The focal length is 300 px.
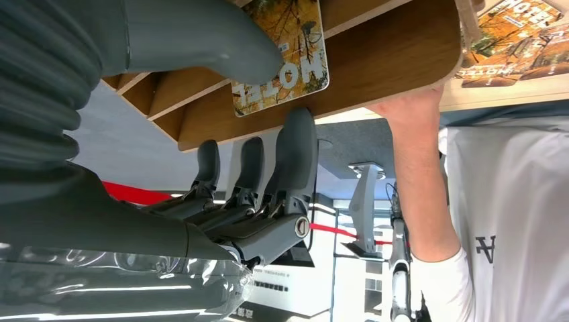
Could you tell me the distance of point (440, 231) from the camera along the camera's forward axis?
44.2cm

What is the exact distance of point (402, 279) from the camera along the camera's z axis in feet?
5.444

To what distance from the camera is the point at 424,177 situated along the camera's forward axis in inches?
15.63

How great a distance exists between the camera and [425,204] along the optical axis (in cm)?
42.0

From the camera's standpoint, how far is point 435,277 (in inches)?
19.03

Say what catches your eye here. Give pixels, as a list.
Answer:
- card (286,52)

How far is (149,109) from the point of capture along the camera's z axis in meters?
0.211

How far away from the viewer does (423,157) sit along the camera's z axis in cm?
37.9

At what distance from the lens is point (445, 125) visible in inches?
24.13
